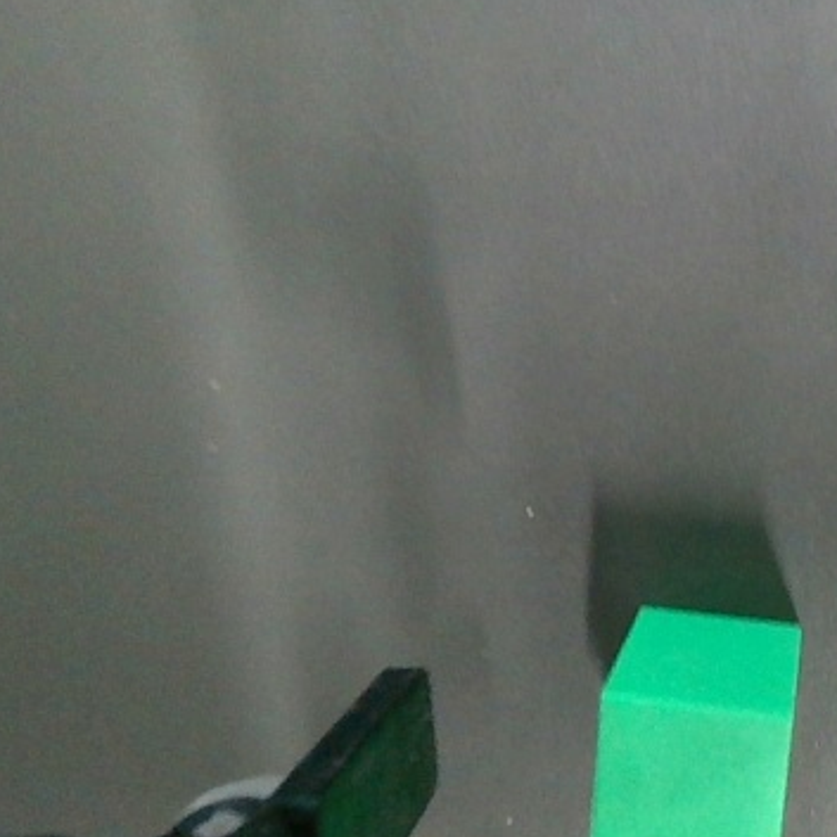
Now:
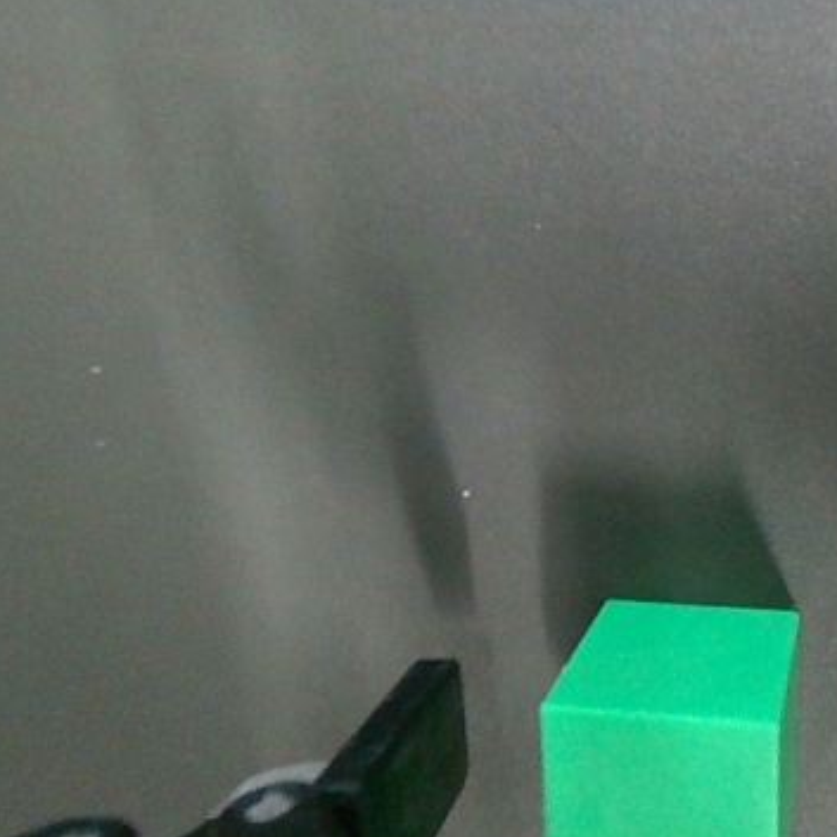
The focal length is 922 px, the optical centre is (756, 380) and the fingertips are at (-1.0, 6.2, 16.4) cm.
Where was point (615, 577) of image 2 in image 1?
[645, 588]
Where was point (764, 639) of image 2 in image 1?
[779, 646]
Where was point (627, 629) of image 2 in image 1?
[662, 632]
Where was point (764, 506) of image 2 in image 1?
[776, 531]
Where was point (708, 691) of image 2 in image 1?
[734, 688]
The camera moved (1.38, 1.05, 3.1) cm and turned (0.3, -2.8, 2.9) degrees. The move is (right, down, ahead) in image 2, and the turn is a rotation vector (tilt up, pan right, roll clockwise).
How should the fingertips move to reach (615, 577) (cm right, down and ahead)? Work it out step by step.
In image 1: (645, 588)
Lens distortion: small
Without the rotation = (645, 588) rotated by (-0.3, 2.8, -2.9) degrees = (701, 596)
Shift in x = 701 − 615 = 86 px
Pixels from centre = 701 − 756 = -55 px
Depth = (focal length × move right − pixels from centre × move ahead) ÷ shift = (922 × 1.38 − (-55) × 3.1) ÷ 86 = (1272.36 − (-170.5)) ÷ 86 = 1442.86 ÷ 86 = 16.8 cm
Right of the camera = (x − centre x) × depth ÷ focal length = (615 − 756) × 16.8 ÷ 922 = -2.6 cm
Down from the camera = (y − centre y) × depth ÷ focal length = (577 − 380) × 16.8 ÷ 922 = 3.6 cm
Offset = (right, down, depth) − fingertips = (-2.6, 3.6, 16.8) − (-1.0, 6.2, 16.4) = (-1.6, -2.6, 0.4) cm
Between the fingers? no
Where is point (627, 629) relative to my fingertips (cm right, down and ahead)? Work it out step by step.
In image 1: (662, 632)
Lens distortion: small
Without the rotation = (662, 632) rotated by (-0.3, 2.8, -2.9) degrees = (720, 640)
Shift in x = 720 − 627 = 93 px
Pixels from centre = 720 − 756 = -36 px
Depth = (focal length × move right − pixels from centre × move ahead) ÷ shift = (922 × 1.38 − (-36) × 3.1) ÷ 93 = (1272.36 − (-111.6)) ÷ 93 = 1383.96 ÷ 93 = 14.9 cm
Right of the camera = (x − centre x) × depth ÷ focal length = (627 − 756) × 14.9 ÷ 922 = -2.1 cm
Down from the camera = (y − centre y) × depth ÷ focal length = (629 − 380) × 14.9 ÷ 922 = 4.0 cm
Offset = (right, down, depth) − fingertips = (-2.1, 4.0, 14.9) − (-1.0, 6.2, 16.4) = (-1.1, -2.2, -1.5) cm
Between the fingers? no
